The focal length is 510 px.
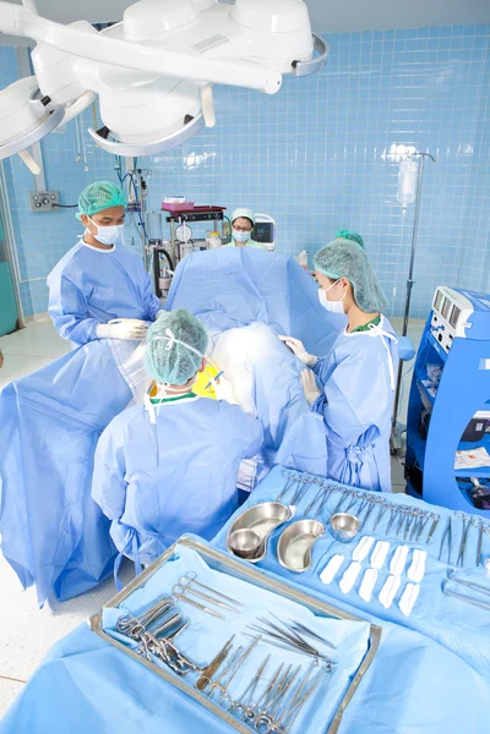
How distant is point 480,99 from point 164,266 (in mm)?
3242

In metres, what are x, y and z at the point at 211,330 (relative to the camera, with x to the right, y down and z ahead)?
(-0.16, -0.17, 2.43)

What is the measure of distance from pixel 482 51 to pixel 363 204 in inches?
62.0

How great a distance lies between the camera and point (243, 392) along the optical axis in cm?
211

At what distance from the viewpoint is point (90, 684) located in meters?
1.00

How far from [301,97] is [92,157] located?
2366 millimetres

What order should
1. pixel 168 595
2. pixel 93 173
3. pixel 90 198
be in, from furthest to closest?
pixel 93 173, pixel 90 198, pixel 168 595

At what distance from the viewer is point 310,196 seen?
5.23 meters

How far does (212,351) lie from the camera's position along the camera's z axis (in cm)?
230

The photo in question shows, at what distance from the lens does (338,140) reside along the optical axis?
4984 mm

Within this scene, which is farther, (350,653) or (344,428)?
(344,428)

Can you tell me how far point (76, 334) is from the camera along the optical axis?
7.50 feet

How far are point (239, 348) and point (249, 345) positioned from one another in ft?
0.15

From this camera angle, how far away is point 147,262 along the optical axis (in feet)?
14.4

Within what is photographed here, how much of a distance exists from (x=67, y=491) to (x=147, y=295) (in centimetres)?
113

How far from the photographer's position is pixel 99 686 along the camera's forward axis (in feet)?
3.27

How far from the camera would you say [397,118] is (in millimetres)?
4797

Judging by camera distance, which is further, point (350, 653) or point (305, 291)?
point (305, 291)

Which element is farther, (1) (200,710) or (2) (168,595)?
(2) (168,595)

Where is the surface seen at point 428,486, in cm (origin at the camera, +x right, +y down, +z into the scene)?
(81, 53, 226)

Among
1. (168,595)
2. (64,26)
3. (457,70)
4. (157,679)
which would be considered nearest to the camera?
(64,26)

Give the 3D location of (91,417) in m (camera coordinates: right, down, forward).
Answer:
(-0.62, 0.20, 2.06)

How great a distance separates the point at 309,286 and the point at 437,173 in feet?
9.93
